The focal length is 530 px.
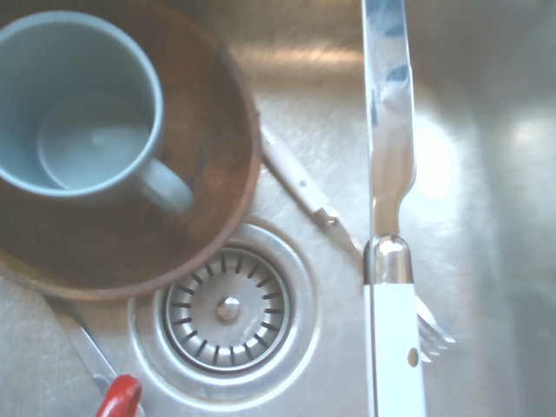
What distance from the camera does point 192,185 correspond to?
1.087ft

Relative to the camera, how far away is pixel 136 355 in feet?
1.04

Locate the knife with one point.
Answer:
[394,321]

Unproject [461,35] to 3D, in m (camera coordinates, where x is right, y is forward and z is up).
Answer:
(0.121, 0.352, 0.112)

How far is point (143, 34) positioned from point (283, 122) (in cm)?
10.3

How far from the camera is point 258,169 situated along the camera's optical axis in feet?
0.96

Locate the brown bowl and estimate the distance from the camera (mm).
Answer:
(208, 166), 331 mm

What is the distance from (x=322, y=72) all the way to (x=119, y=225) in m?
0.17

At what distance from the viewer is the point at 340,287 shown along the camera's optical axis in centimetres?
34.1

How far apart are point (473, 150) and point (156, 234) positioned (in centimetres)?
21.6

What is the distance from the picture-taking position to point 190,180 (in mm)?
333

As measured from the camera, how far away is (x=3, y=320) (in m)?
0.31

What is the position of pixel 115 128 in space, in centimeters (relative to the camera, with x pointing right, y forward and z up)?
(-9.7, 31.7, 4.5)

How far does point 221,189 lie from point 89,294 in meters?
0.10

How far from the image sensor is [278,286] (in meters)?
0.35

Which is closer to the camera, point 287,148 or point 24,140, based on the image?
point 24,140

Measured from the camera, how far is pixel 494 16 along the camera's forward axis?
33.2 centimetres

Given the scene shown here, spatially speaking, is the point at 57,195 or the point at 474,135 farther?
the point at 474,135

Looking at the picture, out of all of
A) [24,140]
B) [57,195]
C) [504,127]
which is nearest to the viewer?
[57,195]
